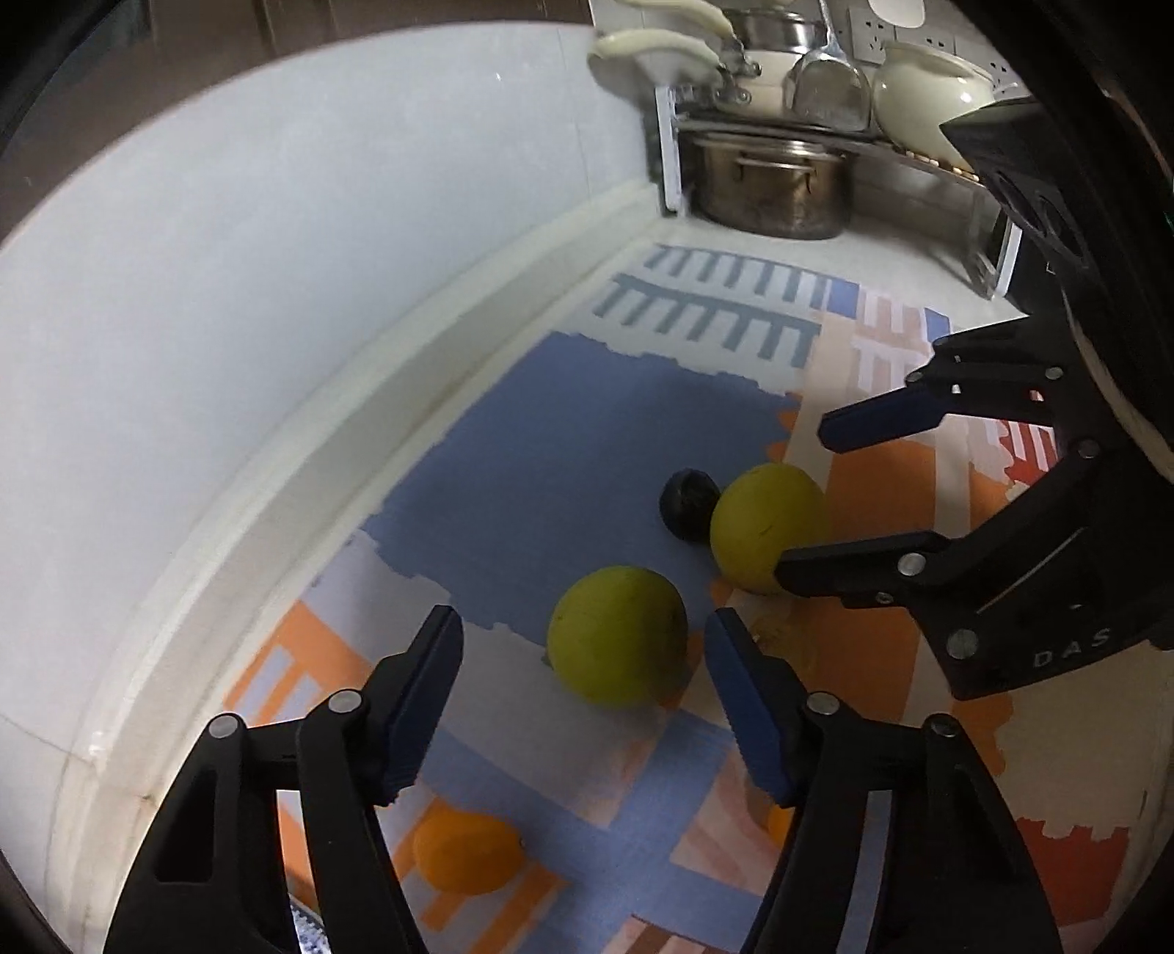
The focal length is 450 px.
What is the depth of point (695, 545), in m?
0.190
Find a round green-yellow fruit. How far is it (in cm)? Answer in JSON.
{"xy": [618, 635], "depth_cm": 12.8}
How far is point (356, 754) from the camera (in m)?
0.064
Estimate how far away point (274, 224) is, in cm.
15.0
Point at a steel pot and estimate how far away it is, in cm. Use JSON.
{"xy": [767, 188], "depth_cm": 34.4}
